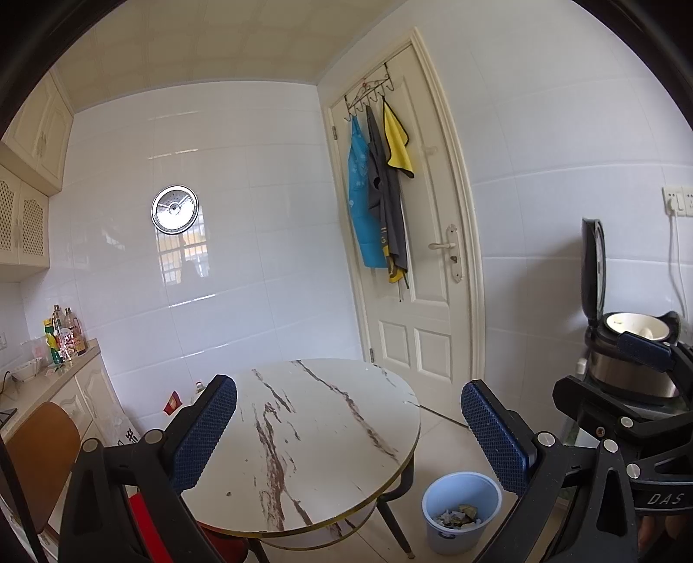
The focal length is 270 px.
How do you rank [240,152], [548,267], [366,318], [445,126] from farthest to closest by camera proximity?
1. [366,318]
2. [240,152]
3. [445,126]
4. [548,267]

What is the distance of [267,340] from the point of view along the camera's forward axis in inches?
65.37

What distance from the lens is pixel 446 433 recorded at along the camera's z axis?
3.787 feet

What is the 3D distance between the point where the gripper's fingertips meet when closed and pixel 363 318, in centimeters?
183.4

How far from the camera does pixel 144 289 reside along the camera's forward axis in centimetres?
124.7

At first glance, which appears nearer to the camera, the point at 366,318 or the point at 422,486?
the point at 422,486

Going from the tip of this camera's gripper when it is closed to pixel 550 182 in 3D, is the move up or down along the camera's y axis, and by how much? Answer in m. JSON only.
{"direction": "up", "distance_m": 0.423}

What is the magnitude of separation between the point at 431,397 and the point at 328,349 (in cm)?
77.0

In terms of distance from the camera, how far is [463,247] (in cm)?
110.4

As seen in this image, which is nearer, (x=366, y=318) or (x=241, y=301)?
(x=241, y=301)

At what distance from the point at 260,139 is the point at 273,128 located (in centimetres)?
12.3

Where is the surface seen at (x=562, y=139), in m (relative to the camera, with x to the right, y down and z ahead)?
(0.692, -0.516, 0.583)

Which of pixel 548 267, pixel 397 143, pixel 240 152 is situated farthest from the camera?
pixel 240 152

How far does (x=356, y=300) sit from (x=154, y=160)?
164.3 cm

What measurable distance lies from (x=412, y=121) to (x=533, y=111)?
2.074ft

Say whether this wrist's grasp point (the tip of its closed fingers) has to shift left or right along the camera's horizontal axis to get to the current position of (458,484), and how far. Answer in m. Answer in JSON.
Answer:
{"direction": "right", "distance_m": 0.364}

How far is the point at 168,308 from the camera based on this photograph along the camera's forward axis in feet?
4.371

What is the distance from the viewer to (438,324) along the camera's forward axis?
1343mm

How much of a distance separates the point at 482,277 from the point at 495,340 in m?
0.274

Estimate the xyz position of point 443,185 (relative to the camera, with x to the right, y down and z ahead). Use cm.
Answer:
(41.3, -49.5, 110.0)

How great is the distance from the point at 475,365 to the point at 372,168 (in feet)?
3.623

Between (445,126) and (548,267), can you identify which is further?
(445,126)

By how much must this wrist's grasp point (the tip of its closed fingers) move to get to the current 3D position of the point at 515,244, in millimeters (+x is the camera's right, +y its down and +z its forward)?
(616, -237, 758)

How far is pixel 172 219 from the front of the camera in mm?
1296

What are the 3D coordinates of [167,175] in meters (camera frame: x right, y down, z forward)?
(-1.053, -0.711, 1.235)

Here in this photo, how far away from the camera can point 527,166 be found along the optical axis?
0.742 meters

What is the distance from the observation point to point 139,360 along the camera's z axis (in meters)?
1.242
